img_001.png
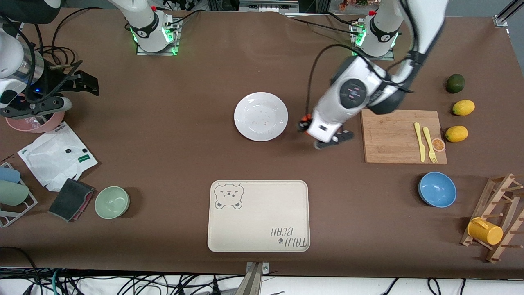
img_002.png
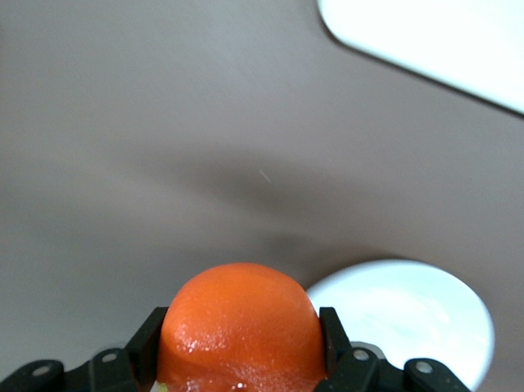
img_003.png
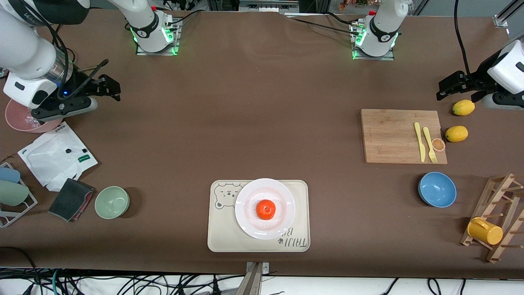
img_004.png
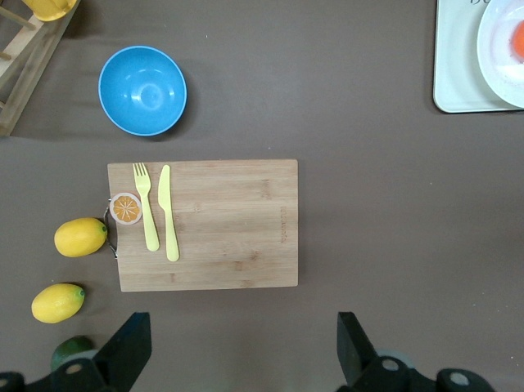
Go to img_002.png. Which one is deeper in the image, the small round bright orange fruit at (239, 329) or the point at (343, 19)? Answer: The point at (343, 19).
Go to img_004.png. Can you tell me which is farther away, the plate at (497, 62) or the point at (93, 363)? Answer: The plate at (497, 62).
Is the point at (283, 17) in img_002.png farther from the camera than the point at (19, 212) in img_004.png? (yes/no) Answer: No.
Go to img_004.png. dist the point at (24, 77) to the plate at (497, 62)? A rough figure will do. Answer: 32 inches.
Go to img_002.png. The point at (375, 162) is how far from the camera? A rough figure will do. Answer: 12 inches.
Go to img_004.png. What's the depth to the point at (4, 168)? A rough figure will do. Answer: 22 inches.
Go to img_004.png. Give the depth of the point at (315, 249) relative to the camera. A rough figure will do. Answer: 24 inches.
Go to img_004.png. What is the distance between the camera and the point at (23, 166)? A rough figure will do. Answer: 22 inches.
